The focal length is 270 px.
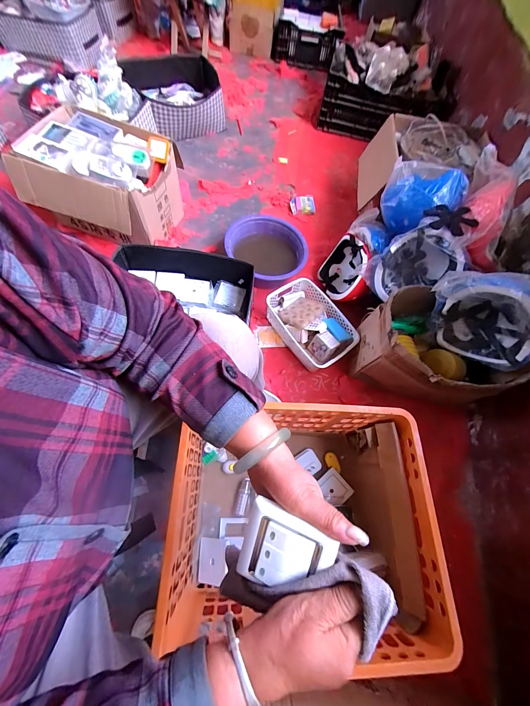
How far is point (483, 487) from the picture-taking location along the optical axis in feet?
2.519

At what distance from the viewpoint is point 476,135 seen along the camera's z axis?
101.9 cm

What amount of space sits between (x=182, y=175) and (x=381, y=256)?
100.1cm

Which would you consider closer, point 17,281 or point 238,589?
point 17,281

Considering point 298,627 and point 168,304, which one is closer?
point 298,627

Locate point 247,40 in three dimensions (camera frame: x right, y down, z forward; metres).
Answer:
(-0.109, -1.981, 1.718)

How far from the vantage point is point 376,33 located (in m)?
1.532

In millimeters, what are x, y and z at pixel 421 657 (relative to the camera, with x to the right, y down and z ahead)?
(240, 469, 418)

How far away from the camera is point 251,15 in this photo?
1607mm

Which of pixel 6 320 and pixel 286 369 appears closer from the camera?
pixel 6 320

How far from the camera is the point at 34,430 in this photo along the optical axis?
0.653 feet

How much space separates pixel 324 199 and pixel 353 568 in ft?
5.118

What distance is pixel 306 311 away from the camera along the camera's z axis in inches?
35.30

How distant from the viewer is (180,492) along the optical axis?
46.5 centimetres

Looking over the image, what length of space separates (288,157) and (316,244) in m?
0.629

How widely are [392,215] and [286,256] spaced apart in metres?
0.389

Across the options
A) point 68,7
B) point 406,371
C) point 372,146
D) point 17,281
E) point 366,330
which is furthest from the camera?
point 68,7

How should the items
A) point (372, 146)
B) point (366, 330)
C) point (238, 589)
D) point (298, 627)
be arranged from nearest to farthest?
point (298, 627), point (238, 589), point (366, 330), point (372, 146)

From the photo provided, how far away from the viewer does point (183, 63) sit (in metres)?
1.321

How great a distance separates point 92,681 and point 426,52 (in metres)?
2.105

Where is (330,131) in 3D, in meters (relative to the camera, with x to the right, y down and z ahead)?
(0.354, -1.195, 1.464)

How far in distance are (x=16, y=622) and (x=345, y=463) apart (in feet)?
2.313

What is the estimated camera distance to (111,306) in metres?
0.242
